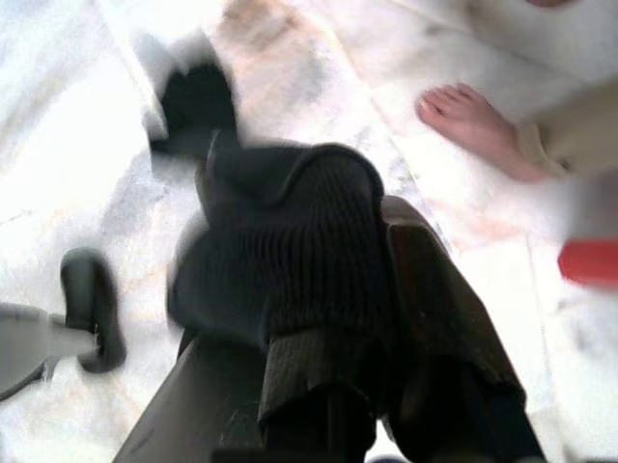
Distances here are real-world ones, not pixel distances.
(1) Kindly provide the distance between the point at (x=215, y=422) and the point at (x=589, y=412).
Solution: 84.3 cm
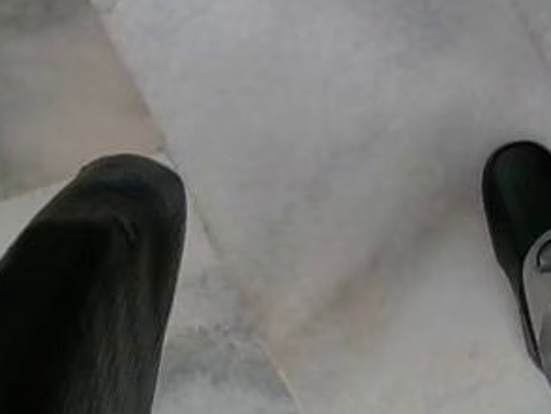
(2) Kindly provide the distance between the point at (x=409, y=354) and the point at (x=398, y=255).
Solution: 8.5 cm
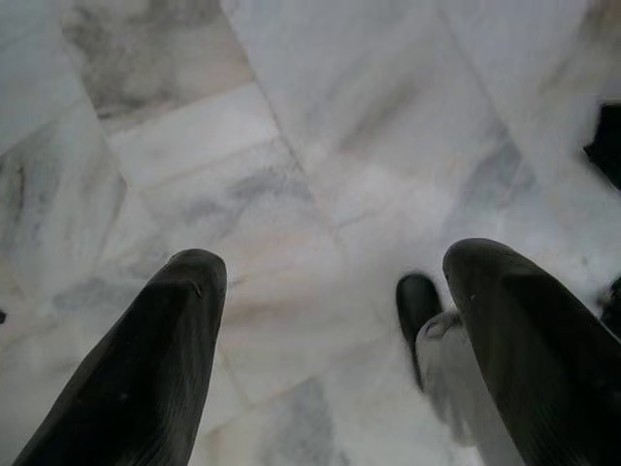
(3) Kindly provide the distance between the point at (x=534, y=177) and the point at (x=327, y=208).
Solution: 32.9 cm
